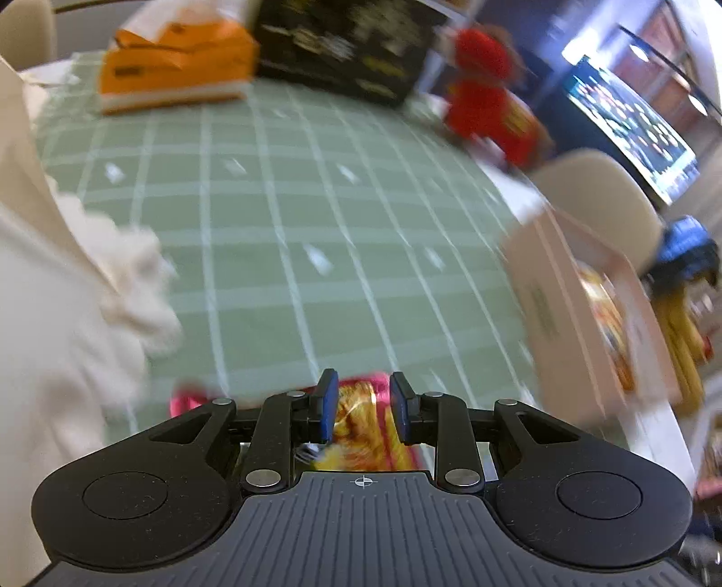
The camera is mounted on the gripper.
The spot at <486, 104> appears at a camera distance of 39 cm.
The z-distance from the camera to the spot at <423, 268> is 26 cm.
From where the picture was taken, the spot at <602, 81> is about 135 cm away.
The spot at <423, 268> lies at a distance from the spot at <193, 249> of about 17 cm.
